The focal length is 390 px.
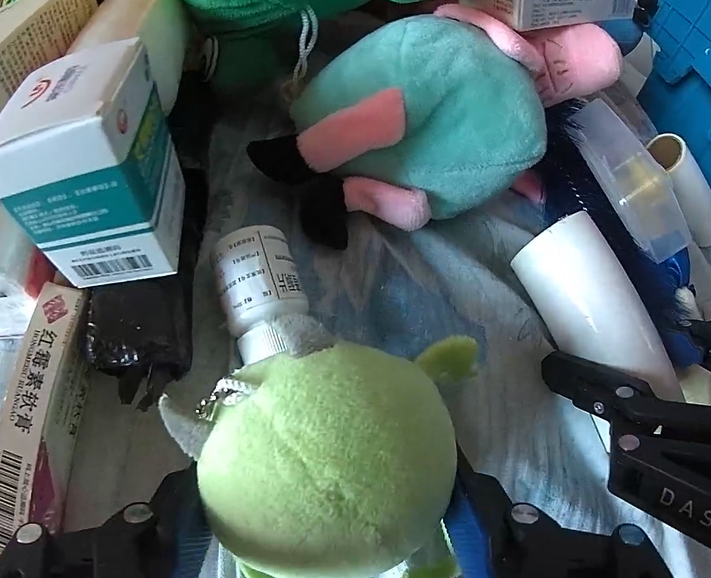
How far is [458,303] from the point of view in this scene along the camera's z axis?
0.16 metres

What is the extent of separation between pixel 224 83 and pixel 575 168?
0.625 ft

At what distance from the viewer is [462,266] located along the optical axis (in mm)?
165

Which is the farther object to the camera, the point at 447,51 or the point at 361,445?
the point at 447,51

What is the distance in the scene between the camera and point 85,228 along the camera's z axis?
7.8 cm

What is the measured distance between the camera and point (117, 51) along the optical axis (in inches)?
2.59

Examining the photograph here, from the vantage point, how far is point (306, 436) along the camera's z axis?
79 mm

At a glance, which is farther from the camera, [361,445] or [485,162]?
[485,162]

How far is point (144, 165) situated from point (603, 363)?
17.4 cm

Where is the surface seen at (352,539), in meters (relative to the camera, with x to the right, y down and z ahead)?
(0.000, 0.053, 0.072)

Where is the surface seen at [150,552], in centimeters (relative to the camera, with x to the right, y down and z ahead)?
(-4.3, 5.4, 6.0)

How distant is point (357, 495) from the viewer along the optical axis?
2.93 inches

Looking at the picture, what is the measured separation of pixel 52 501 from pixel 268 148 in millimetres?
151

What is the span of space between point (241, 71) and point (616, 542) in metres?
0.22

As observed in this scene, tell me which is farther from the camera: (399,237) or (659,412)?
(399,237)

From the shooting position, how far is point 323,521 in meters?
0.07

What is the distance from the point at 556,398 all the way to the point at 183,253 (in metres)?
0.16

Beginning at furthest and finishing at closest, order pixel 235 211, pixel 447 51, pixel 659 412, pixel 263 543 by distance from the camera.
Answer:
1. pixel 235 211
2. pixel 447 51
3. pixel 659 412
4. pixel 263 543

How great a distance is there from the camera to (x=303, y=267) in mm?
152

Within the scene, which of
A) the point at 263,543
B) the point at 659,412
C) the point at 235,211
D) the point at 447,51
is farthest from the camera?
the point at 235,211

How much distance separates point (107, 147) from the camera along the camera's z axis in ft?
0.20

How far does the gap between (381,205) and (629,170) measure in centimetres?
14.1

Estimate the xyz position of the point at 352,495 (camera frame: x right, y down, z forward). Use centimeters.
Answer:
(0.0, 4.3, 7.4)
